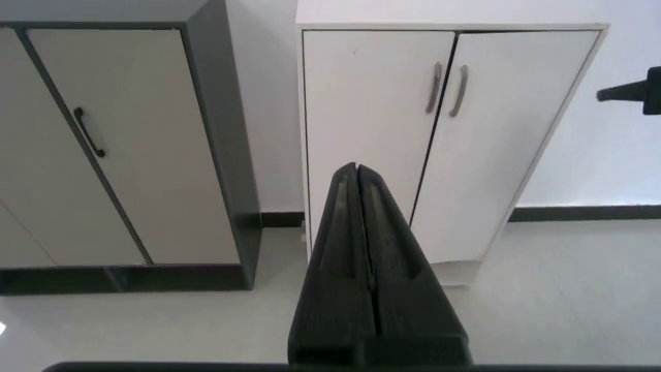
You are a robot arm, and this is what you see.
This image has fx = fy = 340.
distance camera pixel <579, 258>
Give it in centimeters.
Around 109.8 centimeters
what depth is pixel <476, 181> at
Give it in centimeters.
Around 74.2 centimeters
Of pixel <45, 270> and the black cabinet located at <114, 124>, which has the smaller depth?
The black cabinet located at <114, 124>
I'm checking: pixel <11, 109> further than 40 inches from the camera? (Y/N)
N
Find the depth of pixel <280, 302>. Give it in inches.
Around 38.7 inches
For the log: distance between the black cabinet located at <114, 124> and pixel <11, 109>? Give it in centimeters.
Around 17.1 centimeters
